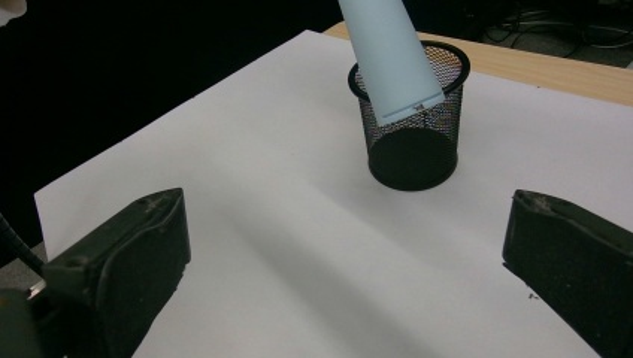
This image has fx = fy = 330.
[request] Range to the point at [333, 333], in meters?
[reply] Roughly 0.22 m
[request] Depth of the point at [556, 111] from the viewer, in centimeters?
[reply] Roughly 31 cm
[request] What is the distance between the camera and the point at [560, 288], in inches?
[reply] Roughly 3 in
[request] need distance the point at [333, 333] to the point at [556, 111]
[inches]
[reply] Roughly 11 in
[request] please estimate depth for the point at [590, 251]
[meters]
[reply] Roughly 0.06 m
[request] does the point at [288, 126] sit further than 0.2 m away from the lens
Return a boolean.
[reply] True
